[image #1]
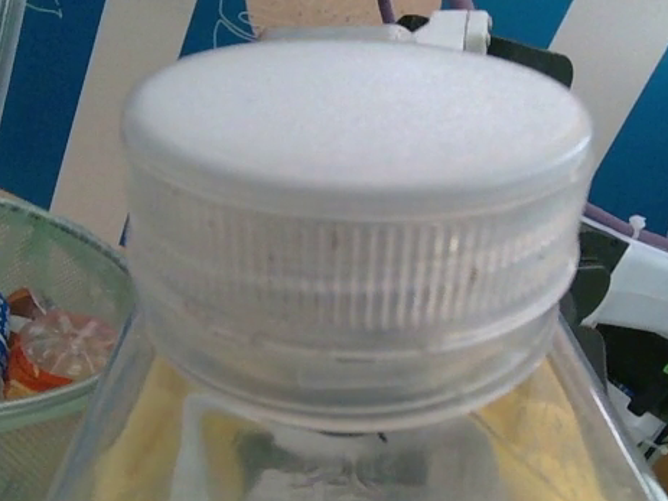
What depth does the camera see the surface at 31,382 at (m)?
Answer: 0.320
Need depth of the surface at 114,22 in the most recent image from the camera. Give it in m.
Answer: 0.746
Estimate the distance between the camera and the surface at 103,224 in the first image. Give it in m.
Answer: 0.815
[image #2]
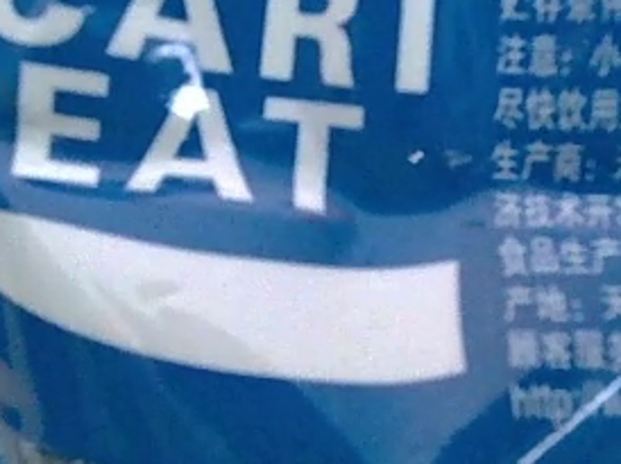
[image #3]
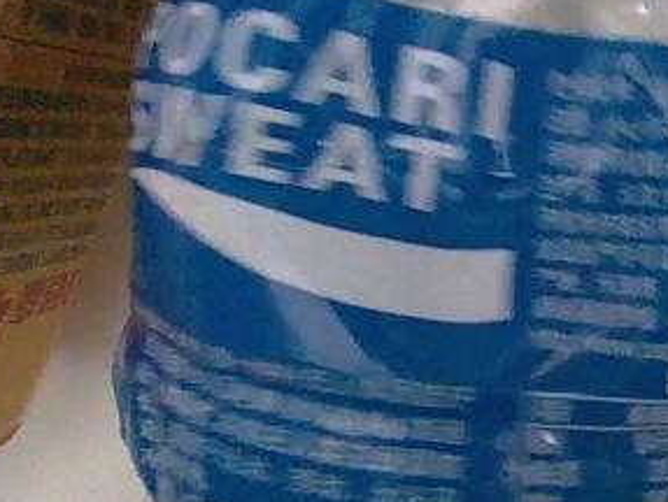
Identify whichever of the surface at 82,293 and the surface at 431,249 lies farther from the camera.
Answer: surface at 82,293
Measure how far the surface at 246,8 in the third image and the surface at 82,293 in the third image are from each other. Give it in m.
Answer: 0.076
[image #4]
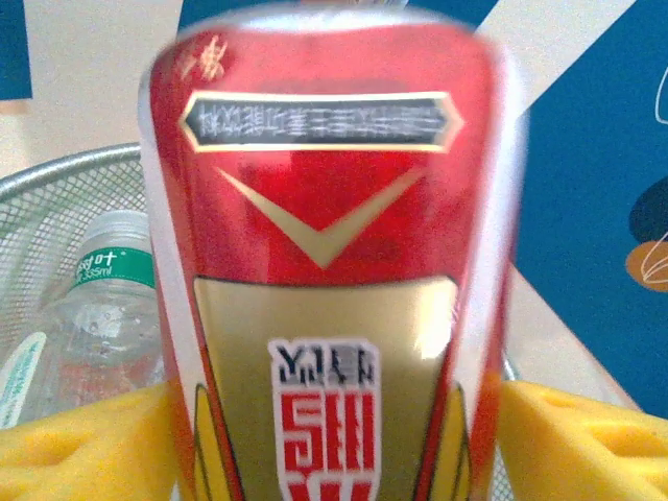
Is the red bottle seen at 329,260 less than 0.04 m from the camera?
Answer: No
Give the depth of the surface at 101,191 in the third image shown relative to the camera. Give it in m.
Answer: 0.118
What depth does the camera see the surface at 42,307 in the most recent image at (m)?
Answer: 0.180
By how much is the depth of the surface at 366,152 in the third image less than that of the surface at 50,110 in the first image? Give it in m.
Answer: 0.718
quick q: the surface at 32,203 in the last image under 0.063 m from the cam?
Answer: No
